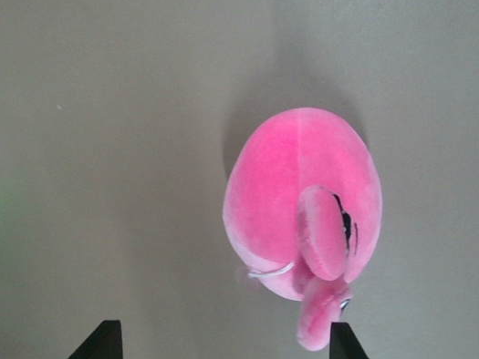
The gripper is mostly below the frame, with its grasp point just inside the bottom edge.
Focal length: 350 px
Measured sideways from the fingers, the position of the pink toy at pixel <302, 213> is 1.8 inches to the right.
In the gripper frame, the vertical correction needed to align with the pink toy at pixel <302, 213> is 2.1 inches up.
